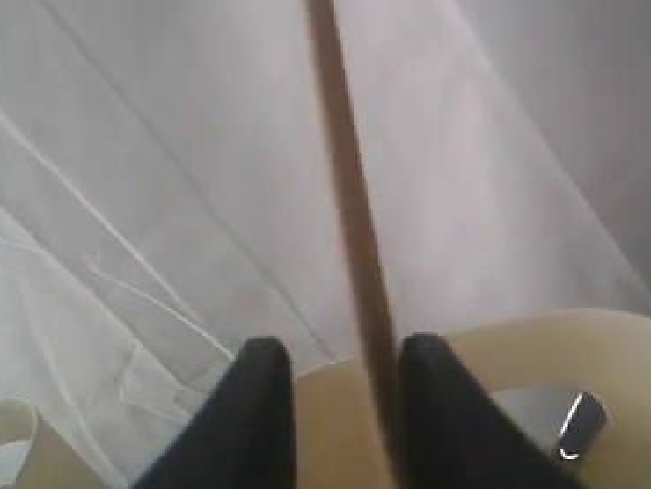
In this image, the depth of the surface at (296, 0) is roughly 0.308 m.
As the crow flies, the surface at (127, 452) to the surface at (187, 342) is 0.127 m.
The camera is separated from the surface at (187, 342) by 0.474 m.
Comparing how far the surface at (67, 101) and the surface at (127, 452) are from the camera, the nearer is the surface at (67, 101).
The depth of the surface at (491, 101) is 0.312 m.
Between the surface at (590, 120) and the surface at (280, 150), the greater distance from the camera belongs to the surface at (280, 150).
